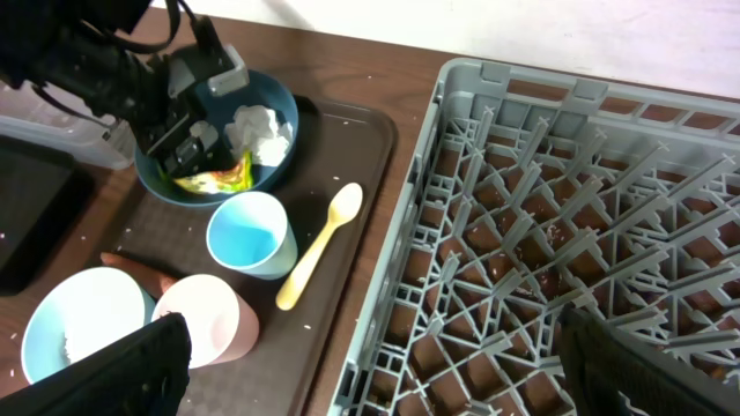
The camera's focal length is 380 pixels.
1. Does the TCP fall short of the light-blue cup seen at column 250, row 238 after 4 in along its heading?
yep
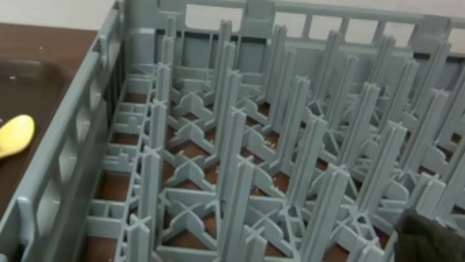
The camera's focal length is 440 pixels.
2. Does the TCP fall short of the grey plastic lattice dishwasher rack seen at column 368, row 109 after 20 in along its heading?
nope
